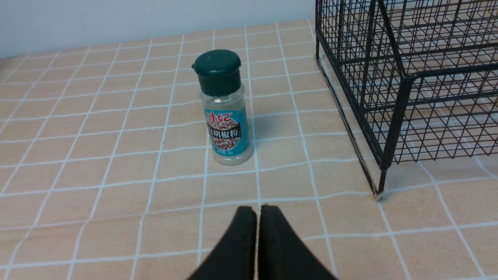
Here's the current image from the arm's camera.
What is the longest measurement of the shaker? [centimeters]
It measures roughly 10.7 cm.
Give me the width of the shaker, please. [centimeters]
My estimate is 3.5 cm.
